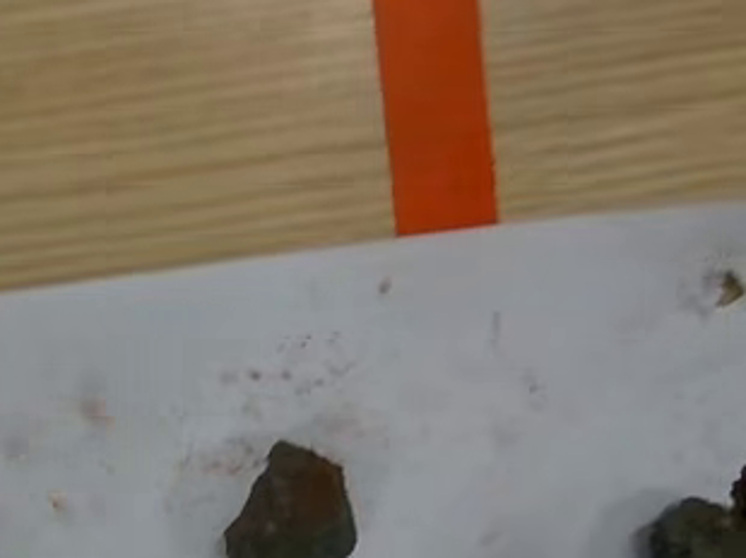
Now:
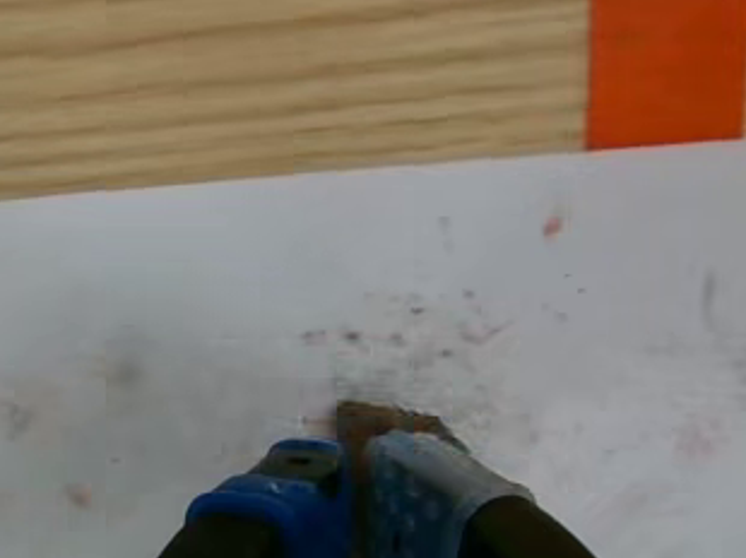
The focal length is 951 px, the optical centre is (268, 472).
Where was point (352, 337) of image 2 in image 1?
[255, 376]
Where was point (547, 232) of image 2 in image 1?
[381, 292]
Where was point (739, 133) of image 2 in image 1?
[496, 221]
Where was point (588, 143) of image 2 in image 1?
[399, 231]
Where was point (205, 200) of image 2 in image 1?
[146, 286]
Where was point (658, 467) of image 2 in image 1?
[480, 457]
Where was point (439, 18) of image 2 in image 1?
[292, 161]
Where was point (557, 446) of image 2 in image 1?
[406, 446]
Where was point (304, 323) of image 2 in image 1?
[219, 367]
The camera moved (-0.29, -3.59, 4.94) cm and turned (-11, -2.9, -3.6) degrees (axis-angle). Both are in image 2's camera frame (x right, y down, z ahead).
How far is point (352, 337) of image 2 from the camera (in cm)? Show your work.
Match in image 1: (255, 376)
Lens distortion: small
Without the rotation = (255, 376) rotated by (11, 2.9, 3.6) degrees = (316, 186)
Shift in y = 186 - 337 = -151 px
Pixels from centre = 186 - 472 = -286 px
Depth = (focal length * move down - pixels from centre * move ahead) / shift = (951 * (-3.59) - (-286) * 4.94) / (-151) = (-3414.09 - (-1412.84)) / (-151) = -2001.25 / (-151) = 13.3 cm
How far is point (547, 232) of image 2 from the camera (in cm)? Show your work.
Match in image 1: (381, 292)
Lens distortion: small
Without the rotation = (381, 292) rotated by (11, 2.9, 3.6) degrees = (456, 101)
Shift in y = 101 - 232 = -131 px
Pixels from centre = 101 - 472 = -371 px
Depth = (focal length * move down - pixels from centre * move ahead) / shift = (951 * (-3.59) - (-371) * 4.94) / (-131) = (-3414.09 - (-1832.74)) / (-131) = -1581.35 / (-131) = 12.1 cm
